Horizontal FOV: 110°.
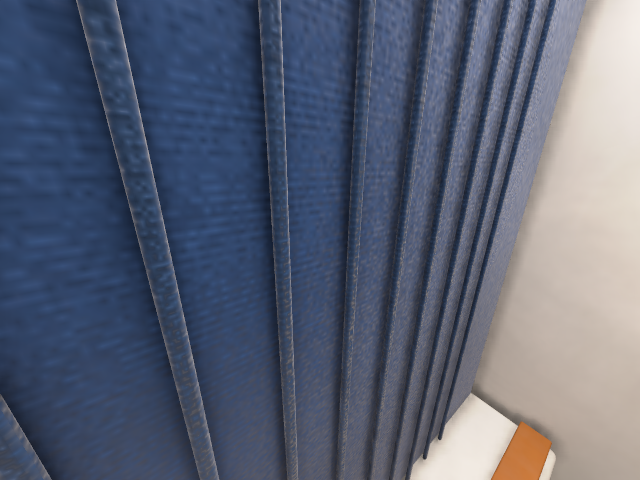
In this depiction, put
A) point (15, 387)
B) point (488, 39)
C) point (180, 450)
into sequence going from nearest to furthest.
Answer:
point (15, 387)
point (180, 450)
point (488, 39)

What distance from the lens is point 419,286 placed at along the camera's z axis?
40.1cm

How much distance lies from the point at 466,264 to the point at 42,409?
24.60 inches

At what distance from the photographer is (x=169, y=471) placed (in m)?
0.207

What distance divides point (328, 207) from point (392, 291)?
17.5 cm

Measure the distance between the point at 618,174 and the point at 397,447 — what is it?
0.842 m

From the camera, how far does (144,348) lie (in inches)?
6.63

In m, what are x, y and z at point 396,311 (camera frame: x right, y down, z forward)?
(0.128, 0.119, 0.377)

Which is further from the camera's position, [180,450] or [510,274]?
[510,274]

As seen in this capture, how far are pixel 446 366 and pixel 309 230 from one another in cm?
58.7

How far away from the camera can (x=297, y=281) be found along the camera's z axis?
0.237m

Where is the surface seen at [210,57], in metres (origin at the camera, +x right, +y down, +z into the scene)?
(-0.071, -0.118, 0.146)

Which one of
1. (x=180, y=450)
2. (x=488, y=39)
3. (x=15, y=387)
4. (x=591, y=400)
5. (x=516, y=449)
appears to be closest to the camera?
(x=15, y=387)

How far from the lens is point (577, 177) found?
1.983 feet

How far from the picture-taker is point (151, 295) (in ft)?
0.532

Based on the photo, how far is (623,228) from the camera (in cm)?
55.9

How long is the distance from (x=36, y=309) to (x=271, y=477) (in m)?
0.335

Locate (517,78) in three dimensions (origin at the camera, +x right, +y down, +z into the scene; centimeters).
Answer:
(33.3, -27.2, 38.0)

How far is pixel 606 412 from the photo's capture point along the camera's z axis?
63.8 centimetres

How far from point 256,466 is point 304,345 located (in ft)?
0.530

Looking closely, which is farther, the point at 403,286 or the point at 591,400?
the point at 591,400

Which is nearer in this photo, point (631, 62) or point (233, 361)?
point (233, 361)

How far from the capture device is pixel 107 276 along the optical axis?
5.70 inches
